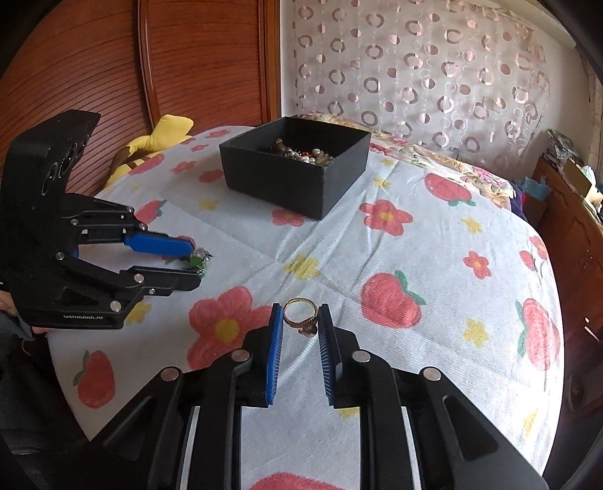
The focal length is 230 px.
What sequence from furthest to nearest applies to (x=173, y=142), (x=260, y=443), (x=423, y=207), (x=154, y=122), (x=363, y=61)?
(x=363, y=61)
(x=154, y=122)
(x=173, y=142)
(x=423, y=207)
(x=260, y=443)

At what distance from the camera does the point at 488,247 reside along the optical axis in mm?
193

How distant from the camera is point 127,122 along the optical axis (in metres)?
0.587

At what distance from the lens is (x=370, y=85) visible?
151.1 cm

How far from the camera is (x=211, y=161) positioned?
321 millimetres

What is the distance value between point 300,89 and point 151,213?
87.41 inches

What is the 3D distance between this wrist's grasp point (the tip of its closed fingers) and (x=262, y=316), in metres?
0.035

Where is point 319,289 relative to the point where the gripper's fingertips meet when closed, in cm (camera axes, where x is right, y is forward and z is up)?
(1.3, 3.6, 1.1)

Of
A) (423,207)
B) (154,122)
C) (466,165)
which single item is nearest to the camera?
(423,207)

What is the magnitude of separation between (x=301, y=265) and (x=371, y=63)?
2.059 m

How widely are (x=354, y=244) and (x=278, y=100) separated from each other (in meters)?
2.359

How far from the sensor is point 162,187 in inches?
10.84

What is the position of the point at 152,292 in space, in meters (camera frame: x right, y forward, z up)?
(-0.098, 0.130, -0.025)

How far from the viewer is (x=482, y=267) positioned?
0.576ft

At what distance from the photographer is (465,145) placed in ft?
4.648

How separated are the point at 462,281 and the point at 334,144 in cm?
21.8

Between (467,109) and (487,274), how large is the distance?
193.3 cm

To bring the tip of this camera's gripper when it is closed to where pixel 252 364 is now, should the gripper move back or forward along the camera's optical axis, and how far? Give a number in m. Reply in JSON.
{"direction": "back", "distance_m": 0.054}

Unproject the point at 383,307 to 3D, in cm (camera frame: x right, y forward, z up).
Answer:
(5.8, 15.4, -3.8)

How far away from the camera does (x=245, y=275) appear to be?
6.88 inches

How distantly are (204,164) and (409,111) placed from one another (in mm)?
1907

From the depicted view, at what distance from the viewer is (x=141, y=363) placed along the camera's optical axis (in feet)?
0.396

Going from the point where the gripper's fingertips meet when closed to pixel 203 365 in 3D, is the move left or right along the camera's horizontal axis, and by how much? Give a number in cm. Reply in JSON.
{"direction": "left", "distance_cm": 6.2}

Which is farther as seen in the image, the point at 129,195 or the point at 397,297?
the point at 129,195

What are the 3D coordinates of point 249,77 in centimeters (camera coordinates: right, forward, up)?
(-27.4, 96.2, 95.1)

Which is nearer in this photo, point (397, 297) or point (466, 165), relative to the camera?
point (397, 297)

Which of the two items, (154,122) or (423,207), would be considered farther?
(154,122)
